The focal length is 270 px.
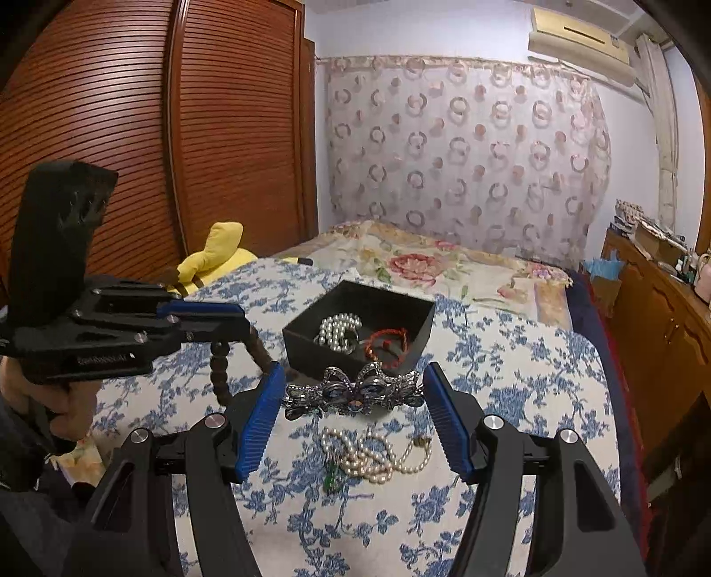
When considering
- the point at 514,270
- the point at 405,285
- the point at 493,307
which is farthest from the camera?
the point at 514,270

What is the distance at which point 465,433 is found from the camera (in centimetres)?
7.2

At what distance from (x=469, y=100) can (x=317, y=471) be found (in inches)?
87.25

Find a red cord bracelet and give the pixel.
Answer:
[387,342]

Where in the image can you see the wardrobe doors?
(133, 133)

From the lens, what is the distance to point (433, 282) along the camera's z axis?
3.536 feet

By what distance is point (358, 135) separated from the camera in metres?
1.967

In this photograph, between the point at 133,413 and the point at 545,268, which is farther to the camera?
the point at 545,268

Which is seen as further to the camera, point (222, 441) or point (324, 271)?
point (324, 271)

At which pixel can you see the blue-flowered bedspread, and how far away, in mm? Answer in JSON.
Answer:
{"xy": [511, 400], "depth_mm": 250}

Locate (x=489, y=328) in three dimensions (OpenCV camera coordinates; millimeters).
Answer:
(195, 42, 360)

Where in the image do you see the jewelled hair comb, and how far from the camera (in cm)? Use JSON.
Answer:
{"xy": [351, 395], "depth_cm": 10.0}

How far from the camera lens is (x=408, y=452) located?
0.210 metres

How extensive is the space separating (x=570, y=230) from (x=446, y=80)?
1.447 m

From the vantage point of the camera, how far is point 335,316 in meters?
0.345

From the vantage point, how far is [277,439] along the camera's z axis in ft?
0.734

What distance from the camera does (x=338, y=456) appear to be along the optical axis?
0.691 feet

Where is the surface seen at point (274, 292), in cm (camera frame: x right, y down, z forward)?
(-13.7, -1.2, 45.7)

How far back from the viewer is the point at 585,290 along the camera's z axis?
97.3 cm

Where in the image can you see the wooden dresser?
(667,311)

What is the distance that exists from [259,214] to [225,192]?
22.7 cm

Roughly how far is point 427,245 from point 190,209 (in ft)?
3.751

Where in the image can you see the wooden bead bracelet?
(220,369)
